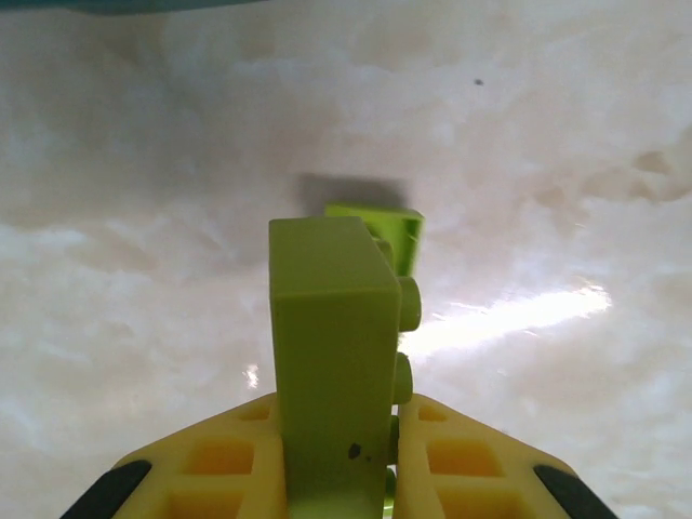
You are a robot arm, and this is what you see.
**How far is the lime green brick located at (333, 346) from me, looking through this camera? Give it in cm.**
approximately 6.4 cm

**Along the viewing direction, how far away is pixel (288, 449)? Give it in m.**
approximately 0.070 m

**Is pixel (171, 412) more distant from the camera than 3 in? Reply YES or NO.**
YES

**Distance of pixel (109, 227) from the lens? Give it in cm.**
approximately 14.4 cm

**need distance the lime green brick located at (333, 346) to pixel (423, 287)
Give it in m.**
approximately 0.100 m

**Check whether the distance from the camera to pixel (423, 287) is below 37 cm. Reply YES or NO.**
YES

